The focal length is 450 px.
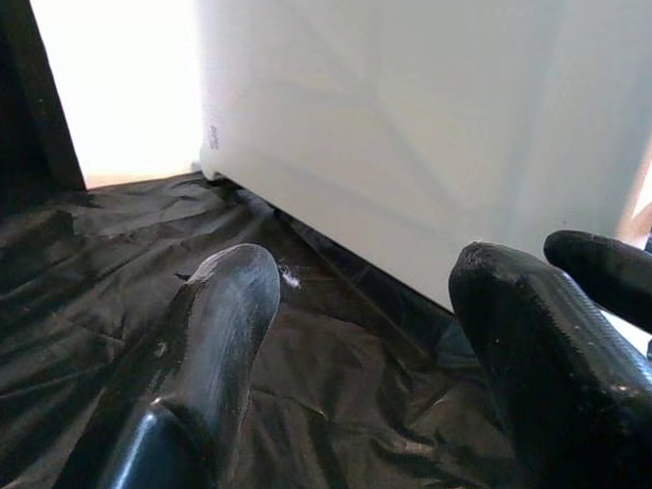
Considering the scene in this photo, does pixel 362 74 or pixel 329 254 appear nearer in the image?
pixel 362 74

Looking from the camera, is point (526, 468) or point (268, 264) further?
point (268, 264)

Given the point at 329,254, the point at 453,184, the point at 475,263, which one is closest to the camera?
the point at 475,263

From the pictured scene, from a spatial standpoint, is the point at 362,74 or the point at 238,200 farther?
the point at 238,200

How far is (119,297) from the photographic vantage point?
1.114ft

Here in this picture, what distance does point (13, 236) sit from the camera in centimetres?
41.6

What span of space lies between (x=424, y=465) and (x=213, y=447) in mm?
184

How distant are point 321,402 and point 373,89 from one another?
19.9 cm

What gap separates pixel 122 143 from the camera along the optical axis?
53.8 centimetres

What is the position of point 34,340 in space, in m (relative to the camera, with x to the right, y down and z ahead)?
(-0.192, 0.064, 0.295)

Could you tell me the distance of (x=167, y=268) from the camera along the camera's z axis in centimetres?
38.3

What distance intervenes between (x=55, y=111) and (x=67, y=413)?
0.383 metres

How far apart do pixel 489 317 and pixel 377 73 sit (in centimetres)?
23.9

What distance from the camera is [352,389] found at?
26.2cm

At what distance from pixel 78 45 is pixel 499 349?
550mm

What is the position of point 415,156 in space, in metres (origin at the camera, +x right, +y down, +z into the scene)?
(0.057, -0.055, 0.282)

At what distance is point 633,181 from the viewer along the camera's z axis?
18.6cm

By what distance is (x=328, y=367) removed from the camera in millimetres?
279

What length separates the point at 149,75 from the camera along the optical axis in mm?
523

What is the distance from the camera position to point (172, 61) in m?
0.528

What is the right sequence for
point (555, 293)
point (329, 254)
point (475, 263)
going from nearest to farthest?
1. point (555, 293)
2. point (475, 263)
3. point (329, 254)

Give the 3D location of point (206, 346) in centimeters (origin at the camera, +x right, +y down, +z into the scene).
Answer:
(-1.7, 1.5, 6.4)
